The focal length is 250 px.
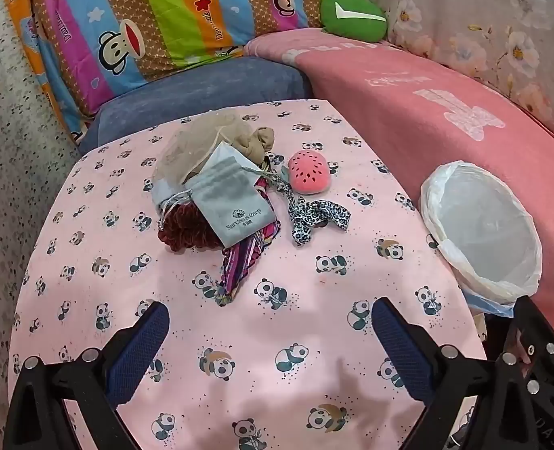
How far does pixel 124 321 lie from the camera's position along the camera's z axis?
0.233m

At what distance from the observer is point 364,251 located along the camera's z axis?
277mm

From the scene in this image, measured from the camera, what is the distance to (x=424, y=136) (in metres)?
0.441

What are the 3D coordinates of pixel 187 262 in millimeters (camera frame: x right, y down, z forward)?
(-107, 45, 281)

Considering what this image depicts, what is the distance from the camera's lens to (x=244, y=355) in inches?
8.36

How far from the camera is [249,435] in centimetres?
16.1

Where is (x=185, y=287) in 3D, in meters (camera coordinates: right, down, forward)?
(-0.103, 0.071, 0.261)

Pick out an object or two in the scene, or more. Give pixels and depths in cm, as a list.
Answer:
- dark red scrunchie (183, 230): 28.1 cm
- panda-print worktop (268, 370): 20.3 cm
- striped cloth (242, 265): 26.0 cm
- grey drawstring pouch (227, 204): 28.3 cm
- beige stocking (256, 139): 32.8 cm
- leopard-print ribbon (314, 216): 28.6 cm

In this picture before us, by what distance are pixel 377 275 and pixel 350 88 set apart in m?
0.537

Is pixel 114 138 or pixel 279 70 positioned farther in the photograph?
pixel 279 70

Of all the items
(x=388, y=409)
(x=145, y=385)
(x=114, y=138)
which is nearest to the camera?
(x=388, y=409)

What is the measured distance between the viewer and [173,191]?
299 millimetres

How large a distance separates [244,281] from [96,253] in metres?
0.233

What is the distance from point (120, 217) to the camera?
336 mm

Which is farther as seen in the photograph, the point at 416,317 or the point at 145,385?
the point at 416,317

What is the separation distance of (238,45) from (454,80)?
91.4 cm

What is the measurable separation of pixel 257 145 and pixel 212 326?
0.233 metres

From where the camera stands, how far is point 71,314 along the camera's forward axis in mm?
233
